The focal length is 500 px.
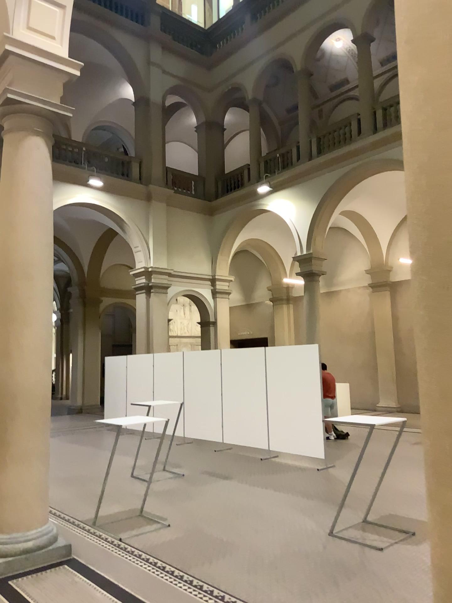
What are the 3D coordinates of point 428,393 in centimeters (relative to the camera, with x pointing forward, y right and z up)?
(146, 59, -29)

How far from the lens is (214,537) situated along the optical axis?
4684 millimetres

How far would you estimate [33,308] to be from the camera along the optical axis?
15.2 ft

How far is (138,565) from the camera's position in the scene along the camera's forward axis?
410 centimetres

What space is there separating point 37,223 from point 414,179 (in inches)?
159

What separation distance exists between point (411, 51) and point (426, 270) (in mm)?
711

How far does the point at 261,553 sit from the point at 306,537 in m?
0.57

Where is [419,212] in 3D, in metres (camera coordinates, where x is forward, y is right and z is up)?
(1.55, 0.60, 0.26)

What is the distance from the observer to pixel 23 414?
4445 mm

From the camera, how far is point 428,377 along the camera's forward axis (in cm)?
146

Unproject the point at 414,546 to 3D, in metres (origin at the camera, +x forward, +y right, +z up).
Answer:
(4.41, 1.67, -2.21)

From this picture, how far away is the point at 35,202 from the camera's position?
4809mm

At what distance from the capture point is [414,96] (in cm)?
159

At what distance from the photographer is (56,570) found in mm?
4066

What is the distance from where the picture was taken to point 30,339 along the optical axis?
4559 mm
